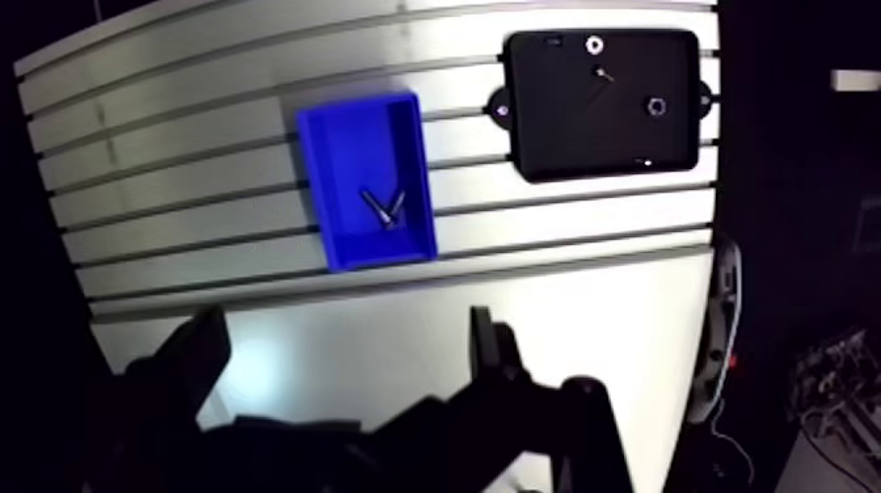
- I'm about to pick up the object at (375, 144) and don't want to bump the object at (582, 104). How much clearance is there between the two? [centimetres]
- 8.9 cm
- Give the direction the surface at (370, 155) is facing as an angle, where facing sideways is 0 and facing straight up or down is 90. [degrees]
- 87 degrees
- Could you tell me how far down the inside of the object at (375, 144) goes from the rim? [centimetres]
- 7.0 cm
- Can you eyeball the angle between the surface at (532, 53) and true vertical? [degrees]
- 88 degrees
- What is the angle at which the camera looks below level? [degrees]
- 68 degrees
